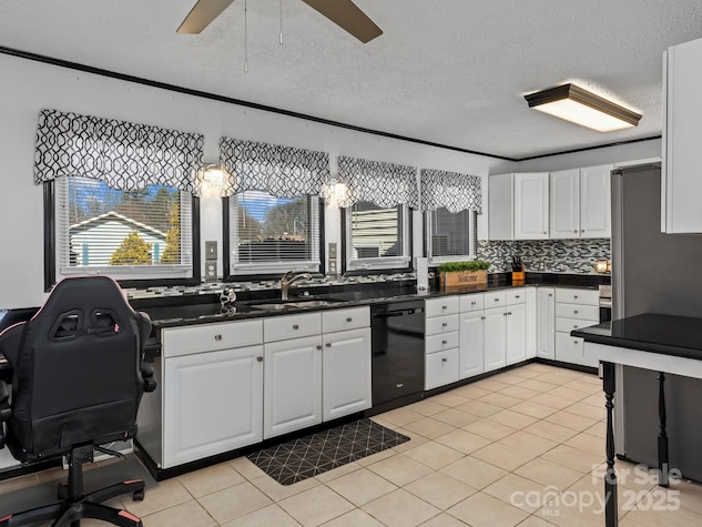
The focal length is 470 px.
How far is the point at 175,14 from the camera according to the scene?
2355mm

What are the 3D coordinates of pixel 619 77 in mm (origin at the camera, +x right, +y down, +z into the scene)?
(1861, -1292, 3252)

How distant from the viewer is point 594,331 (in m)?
2.19

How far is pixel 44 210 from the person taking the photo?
2871 millimetres

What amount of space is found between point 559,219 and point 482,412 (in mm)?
2753

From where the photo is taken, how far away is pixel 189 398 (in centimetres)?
275

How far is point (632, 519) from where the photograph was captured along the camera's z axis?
2305mm

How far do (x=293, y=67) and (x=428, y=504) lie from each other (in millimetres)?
2697

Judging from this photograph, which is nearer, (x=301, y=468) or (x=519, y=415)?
(x=301, y=468)

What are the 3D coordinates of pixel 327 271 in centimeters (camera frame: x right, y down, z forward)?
(-21, 7, 422)

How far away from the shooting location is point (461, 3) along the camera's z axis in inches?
88.7

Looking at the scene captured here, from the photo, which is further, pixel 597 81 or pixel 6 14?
pixel 597 81

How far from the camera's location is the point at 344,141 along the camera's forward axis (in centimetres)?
437

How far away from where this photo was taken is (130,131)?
313 centimetres

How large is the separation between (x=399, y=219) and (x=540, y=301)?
1.90 meters

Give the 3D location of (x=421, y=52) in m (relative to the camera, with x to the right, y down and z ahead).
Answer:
(0.43, -1.26, 2.82)

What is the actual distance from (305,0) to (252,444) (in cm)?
254

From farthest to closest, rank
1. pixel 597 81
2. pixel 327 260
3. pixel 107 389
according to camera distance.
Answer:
pixel 327 260, pixel 597 81, pixel 107 389

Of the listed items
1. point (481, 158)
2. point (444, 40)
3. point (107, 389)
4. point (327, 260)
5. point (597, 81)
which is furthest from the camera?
point (481, 158)

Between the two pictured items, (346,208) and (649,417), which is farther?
(346,208)

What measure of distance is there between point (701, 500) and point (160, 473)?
2.94m

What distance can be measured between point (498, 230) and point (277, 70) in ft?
12.0

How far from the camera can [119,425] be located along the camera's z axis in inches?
85.8
